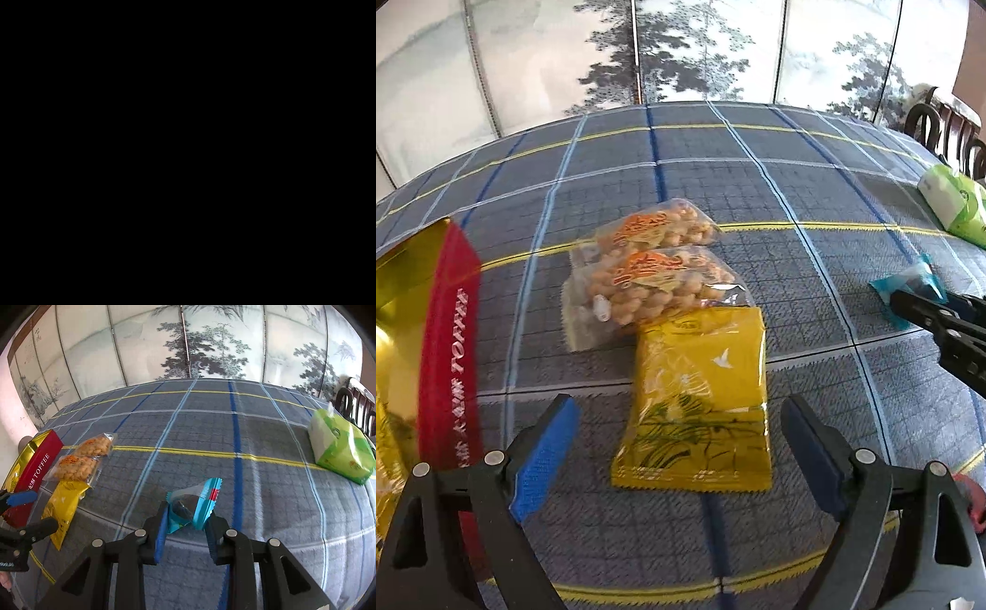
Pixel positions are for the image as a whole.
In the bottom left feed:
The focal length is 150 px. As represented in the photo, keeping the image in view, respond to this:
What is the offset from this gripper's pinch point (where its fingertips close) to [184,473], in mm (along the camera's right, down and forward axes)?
(-2, -30, 30)

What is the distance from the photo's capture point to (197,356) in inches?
26.50

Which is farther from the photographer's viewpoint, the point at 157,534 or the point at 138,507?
the point at 138,507

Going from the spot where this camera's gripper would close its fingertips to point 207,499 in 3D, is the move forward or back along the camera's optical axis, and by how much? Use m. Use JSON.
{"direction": "back", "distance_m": 0.028}

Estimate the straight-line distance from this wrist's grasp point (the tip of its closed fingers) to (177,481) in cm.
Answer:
3.3

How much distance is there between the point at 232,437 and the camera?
191 millimetres

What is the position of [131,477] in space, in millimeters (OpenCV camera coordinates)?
(-64, 12, 164)

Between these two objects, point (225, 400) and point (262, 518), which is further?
point (225, 400)

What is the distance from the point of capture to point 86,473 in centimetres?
15.6

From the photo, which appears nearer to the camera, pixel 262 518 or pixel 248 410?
pixel 262 518

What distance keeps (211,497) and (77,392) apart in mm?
1434

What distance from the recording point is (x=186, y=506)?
10.3 centimetres

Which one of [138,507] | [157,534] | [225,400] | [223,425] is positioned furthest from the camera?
[225,400]

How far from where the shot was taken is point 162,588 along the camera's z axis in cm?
8.4

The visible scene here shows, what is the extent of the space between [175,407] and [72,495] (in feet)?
0.775

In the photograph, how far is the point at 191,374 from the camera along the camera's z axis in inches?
30.25

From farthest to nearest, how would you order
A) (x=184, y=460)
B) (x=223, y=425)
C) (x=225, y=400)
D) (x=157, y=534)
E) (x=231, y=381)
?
(x=231, y=381)
(x=225, y=400)
(x=223, y=425)
(x=184, y=460)
(x=157, y=534)

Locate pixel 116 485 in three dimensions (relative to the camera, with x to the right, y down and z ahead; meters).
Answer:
(-0.082, 0.022, 0.158)

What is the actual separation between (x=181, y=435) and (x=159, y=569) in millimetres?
172

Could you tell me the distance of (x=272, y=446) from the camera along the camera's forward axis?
173 mm

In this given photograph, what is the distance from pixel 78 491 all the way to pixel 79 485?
11 mm

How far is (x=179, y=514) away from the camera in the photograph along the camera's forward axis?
0.344ft

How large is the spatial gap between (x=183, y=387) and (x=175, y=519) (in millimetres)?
359

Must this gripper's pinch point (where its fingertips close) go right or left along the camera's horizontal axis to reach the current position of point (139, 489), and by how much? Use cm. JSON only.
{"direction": "left", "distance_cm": 5.1}

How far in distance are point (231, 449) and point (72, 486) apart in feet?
0.696

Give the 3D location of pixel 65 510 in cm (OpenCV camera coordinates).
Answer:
(-14.1, 5.0, 12.1)

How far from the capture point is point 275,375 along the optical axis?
0.680 m
